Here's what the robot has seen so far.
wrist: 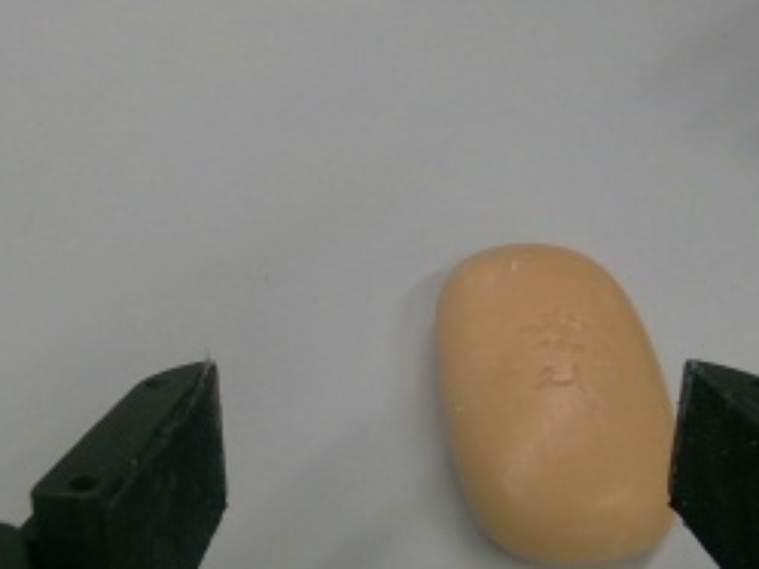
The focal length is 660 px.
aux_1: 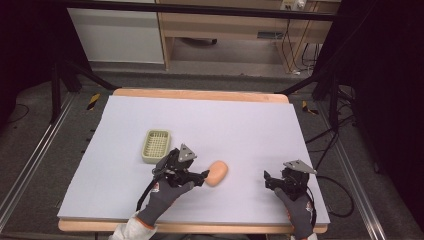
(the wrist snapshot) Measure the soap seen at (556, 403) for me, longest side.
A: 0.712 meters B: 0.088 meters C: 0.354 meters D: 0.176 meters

B

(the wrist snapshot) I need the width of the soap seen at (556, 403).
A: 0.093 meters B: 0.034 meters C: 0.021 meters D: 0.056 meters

D

